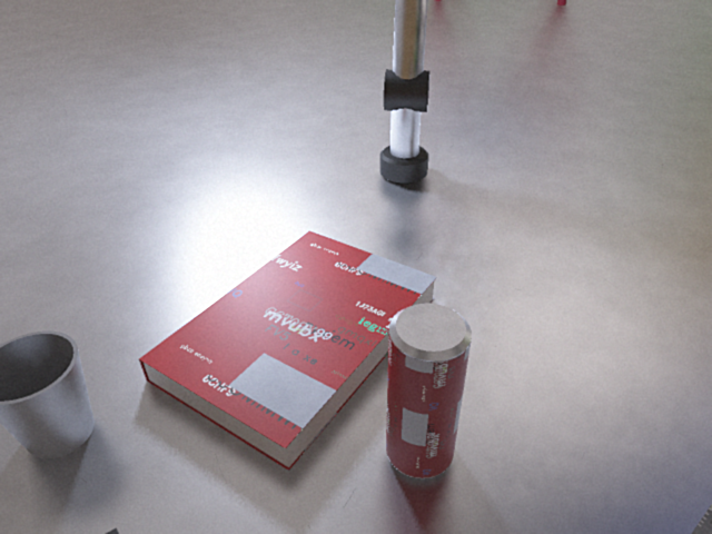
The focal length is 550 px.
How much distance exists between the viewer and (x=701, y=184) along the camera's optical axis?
30.35 inches

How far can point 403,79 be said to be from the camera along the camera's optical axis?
0.71 metres

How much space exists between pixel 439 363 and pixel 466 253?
33.0cm

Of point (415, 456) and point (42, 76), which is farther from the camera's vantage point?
point (42, 76)

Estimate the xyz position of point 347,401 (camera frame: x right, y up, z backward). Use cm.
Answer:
(-0.7, -11.5, -47.3)

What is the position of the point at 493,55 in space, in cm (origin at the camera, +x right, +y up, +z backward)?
(32.0, 49.3, -127.9)

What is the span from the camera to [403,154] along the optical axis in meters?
0.77

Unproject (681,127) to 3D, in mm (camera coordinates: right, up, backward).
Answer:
(550, 236, -929)

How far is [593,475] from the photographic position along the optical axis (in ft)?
1.36

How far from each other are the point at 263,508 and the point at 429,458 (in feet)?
0.41

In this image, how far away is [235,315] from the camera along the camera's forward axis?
522mm

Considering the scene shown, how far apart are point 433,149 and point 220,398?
572 millimetres

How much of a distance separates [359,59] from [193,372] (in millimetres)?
994

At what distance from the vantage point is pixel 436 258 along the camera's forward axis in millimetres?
639

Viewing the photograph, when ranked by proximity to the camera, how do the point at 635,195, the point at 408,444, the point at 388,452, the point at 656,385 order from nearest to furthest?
1. the point at 408,444
2. the point at 388,452
3. the point at 656,385
4. the point at 635,195

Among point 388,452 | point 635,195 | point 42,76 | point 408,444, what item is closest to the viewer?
point 408,444

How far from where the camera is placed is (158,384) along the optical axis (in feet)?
1.60

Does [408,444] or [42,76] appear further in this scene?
[42,76]

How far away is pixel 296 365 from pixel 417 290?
0.15 m

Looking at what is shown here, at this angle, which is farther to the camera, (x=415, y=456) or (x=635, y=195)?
(x=635, y=195)

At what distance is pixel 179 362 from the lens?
47.4cm

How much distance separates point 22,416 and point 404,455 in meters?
0.27

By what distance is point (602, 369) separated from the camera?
498 mm
